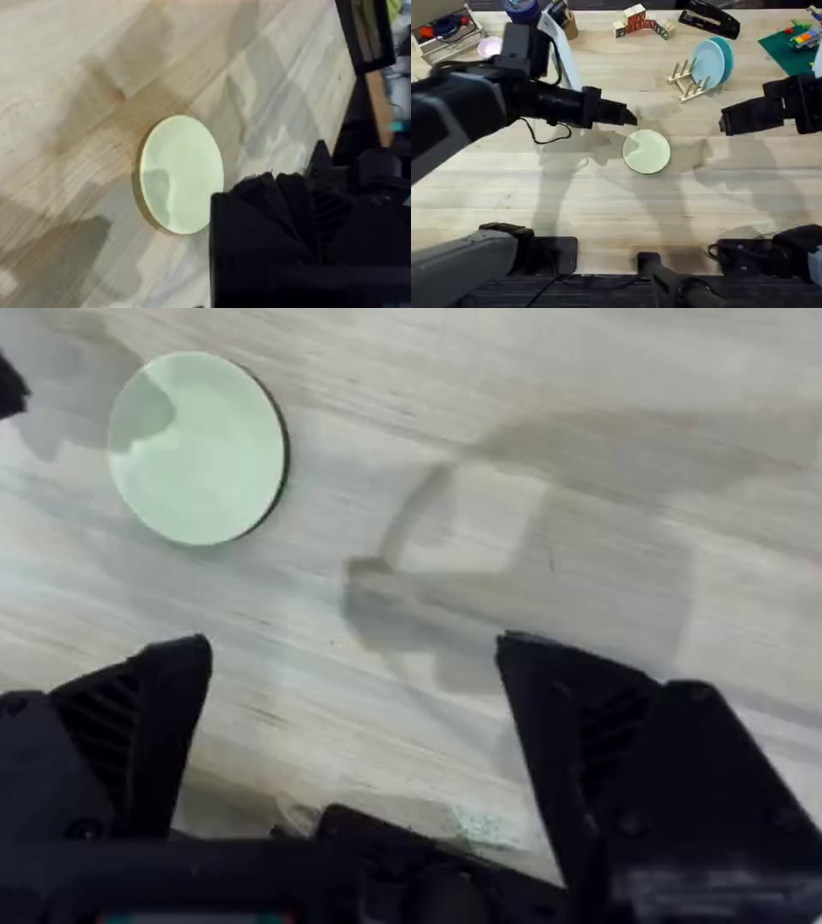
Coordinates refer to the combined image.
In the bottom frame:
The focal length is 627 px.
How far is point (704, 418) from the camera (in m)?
0.332
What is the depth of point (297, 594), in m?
0.399
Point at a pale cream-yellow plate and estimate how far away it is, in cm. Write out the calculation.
Pixel: (201, 445)
Opposite edges: (197, 351), (197, 545)
Size in pixels = 545 - 351 = 194 px
Real size ~ 11.6 cm
Distance = focal length * real size / size in pixels = 627 * 11.6 / 194 = 37.5 cm
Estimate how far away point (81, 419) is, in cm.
40.0
